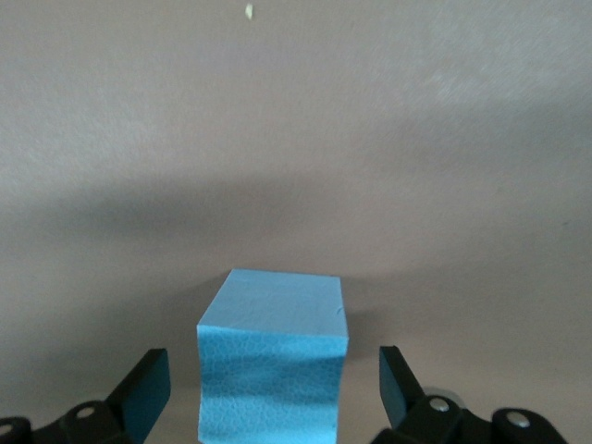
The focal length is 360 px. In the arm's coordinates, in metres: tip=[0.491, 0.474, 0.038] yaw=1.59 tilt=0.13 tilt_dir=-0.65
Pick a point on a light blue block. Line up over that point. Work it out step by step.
Light blue block: pixel (272, 330)
Where the gripper would land: (274, 353)
Gap right in the image ~ 0.002 m
Gap up in the image ~ 0.024 m
Image right, in the arm's axes = (cos(yaw), sin(yaw)) = (cos(1.59), sin(1.59)) = (-0.019, 1.000)
Image up, in the arm's axes = (-sin(yaw), cos(yaw)) = (-1.000, -0.019)
Move = gap right * image right + gap up * image up = 0.002 * (-0.019, 1.000) + 0.024 * (-1.000, -0.019) = (-0.024, 0.002) m
Target = tip + move = (0.491, 0.474) + (-0.024, 0.002) = (0.467, 0.476) m
Distance to move = sqrt((-0.024)**2 + 0.002**2) = 0.024 m
Lined up before moving (within 0.02 m)? 0.024 >= 0.02, so no
